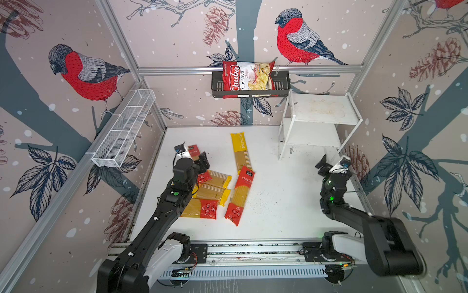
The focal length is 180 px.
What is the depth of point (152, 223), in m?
0.487
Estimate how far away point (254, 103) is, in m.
1.154
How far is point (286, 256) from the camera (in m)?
0.739
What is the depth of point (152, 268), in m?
0.490
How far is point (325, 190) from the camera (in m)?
0.700
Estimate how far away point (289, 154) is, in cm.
109.1
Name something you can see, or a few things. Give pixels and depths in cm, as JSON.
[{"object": "red cassava chips bag", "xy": [243, 78], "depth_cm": 88.7}, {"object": "white wire mesh basket", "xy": [112, 150], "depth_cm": 71.7}]
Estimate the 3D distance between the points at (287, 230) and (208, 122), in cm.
83.1
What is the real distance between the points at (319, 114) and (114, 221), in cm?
104.6
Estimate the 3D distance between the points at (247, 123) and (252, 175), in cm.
44.6
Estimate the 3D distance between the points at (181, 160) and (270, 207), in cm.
51.3
